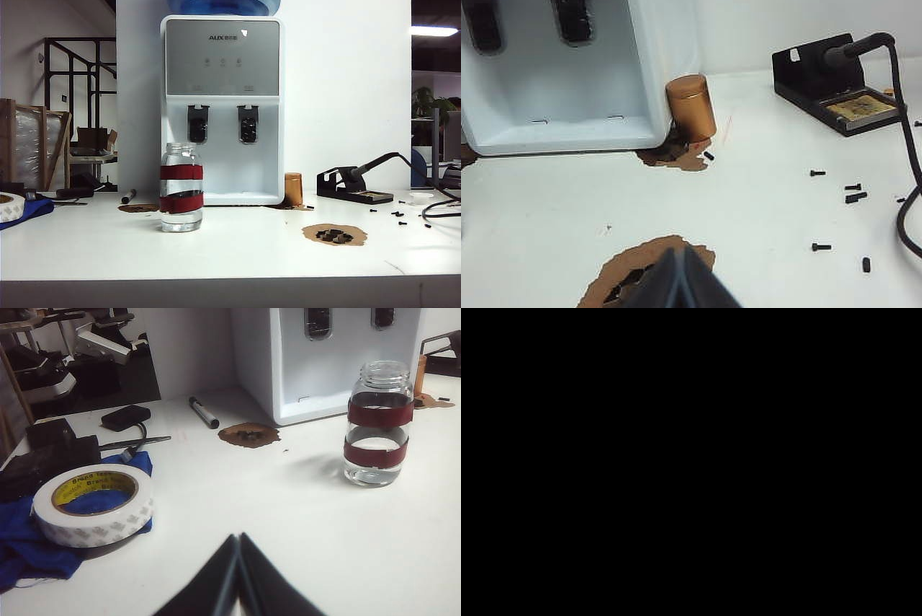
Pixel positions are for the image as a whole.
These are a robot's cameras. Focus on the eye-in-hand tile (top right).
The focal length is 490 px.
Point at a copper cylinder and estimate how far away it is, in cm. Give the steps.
Position in the image: (689, 108)
Endpoints: (683, 75), (698, 142)
Apparent size = sqrt((698 - 683)^2 + (142 - 75)^2) = 69 px
Actual size: about 7.8 cm
Distance from the camera = focal length * actual size / apparent size = 490 * 7.8 / 69 = 55.4 cm
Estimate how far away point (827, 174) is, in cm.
45.6
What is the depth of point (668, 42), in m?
0.572
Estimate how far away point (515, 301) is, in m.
0.372
